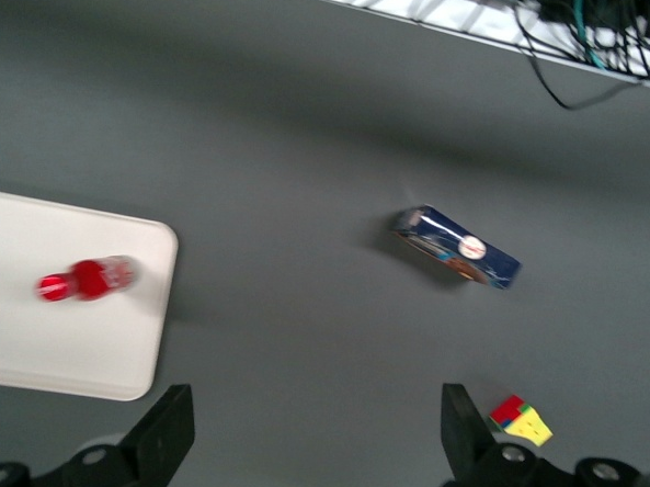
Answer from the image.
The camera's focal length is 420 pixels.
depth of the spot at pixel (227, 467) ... 653 millimeters
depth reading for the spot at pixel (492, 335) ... 686 millimeters
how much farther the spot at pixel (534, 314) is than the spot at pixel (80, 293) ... 189 millimeters
